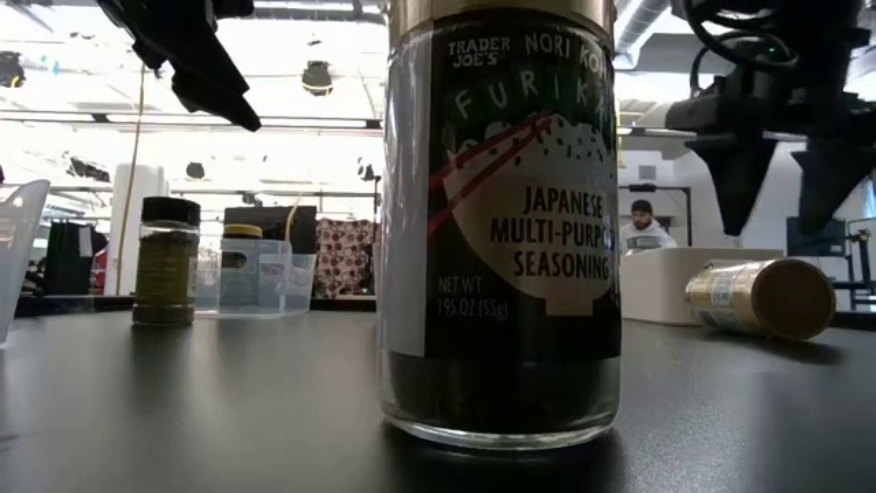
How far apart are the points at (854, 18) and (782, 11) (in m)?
0.043
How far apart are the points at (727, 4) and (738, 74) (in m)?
0.069
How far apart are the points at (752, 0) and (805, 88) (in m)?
0.070
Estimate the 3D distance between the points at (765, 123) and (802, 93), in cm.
4.5
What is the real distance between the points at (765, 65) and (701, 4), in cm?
7.3
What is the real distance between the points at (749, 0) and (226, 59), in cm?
37.3
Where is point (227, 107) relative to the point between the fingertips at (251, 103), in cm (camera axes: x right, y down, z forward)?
-3.2, -0.5, 2.6
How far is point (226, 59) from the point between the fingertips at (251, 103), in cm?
4.2
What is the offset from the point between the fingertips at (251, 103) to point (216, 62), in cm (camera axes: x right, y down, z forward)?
-1.0, -1.9, -3.8
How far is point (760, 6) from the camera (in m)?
0.302
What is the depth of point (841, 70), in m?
0.306
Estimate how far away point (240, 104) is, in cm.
40.9
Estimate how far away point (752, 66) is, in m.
0.348
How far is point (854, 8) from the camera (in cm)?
30.1
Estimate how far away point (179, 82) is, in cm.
42.3
